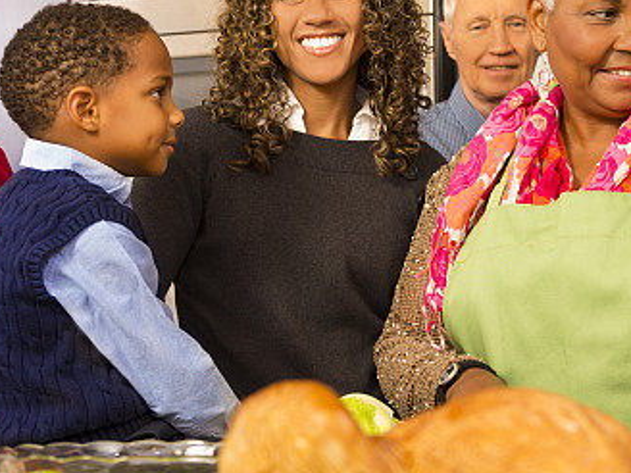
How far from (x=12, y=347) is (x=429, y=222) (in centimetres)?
58

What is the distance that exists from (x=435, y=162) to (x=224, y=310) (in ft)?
1.38

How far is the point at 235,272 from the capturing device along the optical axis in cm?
201

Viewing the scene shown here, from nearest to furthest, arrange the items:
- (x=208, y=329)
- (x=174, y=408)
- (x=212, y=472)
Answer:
(x=212, y=472), (x=174, y=408), (x=208, y=329)

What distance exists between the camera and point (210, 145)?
2067 mm

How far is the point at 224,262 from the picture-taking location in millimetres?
2019

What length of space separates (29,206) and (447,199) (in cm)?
55

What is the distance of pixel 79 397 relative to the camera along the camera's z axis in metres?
1.72

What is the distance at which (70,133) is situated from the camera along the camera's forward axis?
200cm

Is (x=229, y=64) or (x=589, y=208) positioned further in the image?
(x=229, y=64)

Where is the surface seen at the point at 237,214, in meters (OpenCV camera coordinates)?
(-0.11, -0.03, 2.02)

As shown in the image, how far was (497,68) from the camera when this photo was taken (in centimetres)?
292

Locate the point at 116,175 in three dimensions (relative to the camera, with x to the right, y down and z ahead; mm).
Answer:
(-278, -85, 1952)

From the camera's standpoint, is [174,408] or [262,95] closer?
[174,408]

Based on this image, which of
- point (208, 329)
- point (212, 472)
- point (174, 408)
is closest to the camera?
point (212, 472)

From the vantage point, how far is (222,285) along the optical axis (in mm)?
2014

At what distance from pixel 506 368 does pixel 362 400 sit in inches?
12.0

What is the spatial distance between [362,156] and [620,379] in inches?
23.1

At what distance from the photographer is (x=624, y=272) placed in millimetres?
1684

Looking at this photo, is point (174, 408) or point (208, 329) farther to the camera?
point (208, 329)

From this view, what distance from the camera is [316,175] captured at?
205 centimetres

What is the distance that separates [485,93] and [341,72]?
2.93ft

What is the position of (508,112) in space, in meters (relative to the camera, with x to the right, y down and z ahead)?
(0.27, -0.17, 1.92)
